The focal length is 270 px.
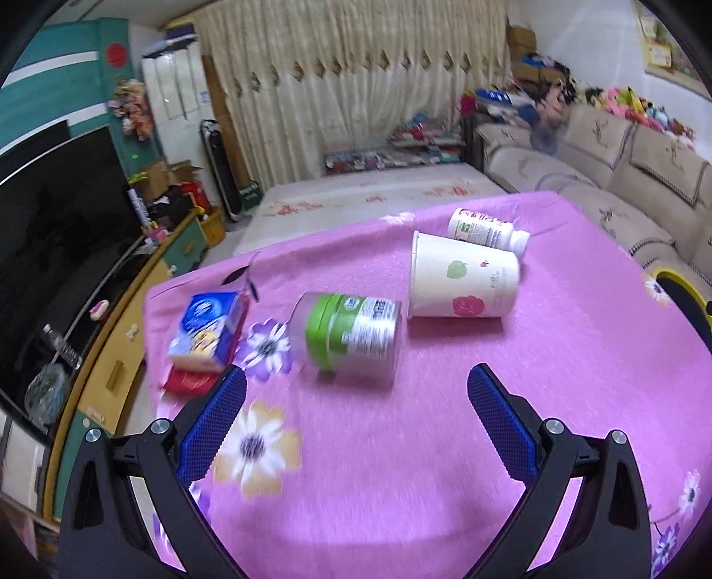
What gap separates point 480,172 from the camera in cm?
192.9

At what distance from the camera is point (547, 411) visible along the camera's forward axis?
140 mm

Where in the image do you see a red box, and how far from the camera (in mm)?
(187, 383), 186 mm

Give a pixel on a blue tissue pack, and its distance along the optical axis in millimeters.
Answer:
[207,330], 200 millimeters

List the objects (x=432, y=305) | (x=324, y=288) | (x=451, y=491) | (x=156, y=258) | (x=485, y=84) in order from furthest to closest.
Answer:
(x=485, y=84)
(x=156, y=258)
(x=324, y=288)
(x=432, y=305)
(x=451, y=491)

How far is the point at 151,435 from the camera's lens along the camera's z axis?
5.5 centimetres

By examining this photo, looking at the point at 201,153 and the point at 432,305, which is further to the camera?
the point at 201,153

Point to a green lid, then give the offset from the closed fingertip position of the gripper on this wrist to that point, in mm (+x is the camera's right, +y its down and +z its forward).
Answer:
[320,332], offset (-19, -12, 32)

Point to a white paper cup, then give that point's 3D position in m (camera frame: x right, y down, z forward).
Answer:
[463,281], at (0.076, -0.009, 0.178)

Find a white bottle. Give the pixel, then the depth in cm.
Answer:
(485, 232), 23.5 cm

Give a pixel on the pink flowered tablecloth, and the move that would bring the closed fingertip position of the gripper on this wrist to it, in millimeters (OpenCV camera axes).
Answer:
(401, 468), offset (29, 68, 6)

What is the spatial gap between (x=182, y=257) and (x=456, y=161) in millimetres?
2321

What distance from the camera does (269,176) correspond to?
97.71 inches

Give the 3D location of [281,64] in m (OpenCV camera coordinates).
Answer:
(-0.649, -2.091, 1.782)

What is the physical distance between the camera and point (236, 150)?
7.135 feet

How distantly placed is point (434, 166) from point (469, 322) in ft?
7.439

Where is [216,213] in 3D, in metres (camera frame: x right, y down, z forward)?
(-1.094, -0.645, 1.936)

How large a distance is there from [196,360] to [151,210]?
1.803 m

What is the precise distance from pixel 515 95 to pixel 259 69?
7.416 ft

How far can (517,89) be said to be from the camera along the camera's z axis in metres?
1.674

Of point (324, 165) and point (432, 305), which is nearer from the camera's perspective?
point (432, 305)

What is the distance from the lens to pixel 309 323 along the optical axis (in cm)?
16.7

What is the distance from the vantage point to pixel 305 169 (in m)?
2.496
